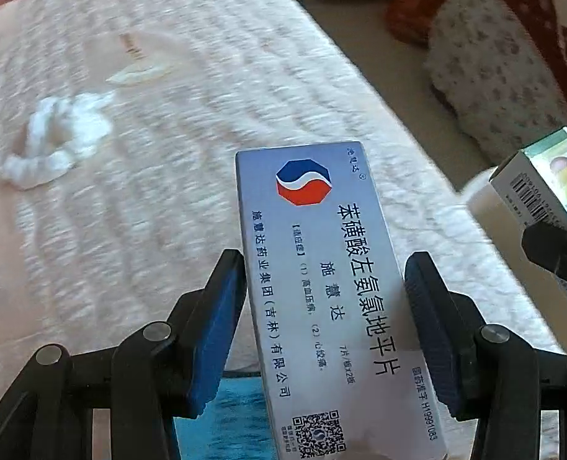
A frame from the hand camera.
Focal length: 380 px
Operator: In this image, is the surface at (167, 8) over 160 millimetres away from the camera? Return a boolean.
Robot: true
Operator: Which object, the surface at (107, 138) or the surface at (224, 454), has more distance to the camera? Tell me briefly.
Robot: The surface at (107, 138), by depth.
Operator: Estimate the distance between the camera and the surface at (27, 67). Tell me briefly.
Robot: The depth is 321 millimetres.
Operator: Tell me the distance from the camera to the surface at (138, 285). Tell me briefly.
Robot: Depth: 218 millimetres.
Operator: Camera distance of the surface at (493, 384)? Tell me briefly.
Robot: Roughly 66 millimetres.
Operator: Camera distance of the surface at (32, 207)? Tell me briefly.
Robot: Roughly 238 millimetres.
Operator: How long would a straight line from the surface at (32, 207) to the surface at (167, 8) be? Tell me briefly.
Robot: Best guess: 285 millimetres.
